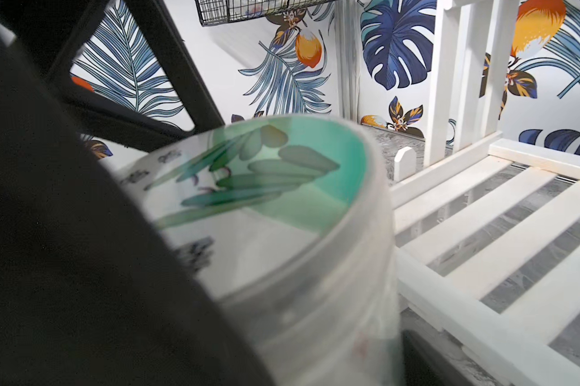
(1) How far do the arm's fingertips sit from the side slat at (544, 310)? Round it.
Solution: Measured at the fingertips, my distance to the side slat at (544, 310) is 16 centimeters.
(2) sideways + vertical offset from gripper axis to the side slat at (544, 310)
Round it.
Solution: In the gripper's own frame, pointing the fingers straight at the side slat at (544, 310) calls for a shift of 15 centimeters to the right and 4 centimeters down.
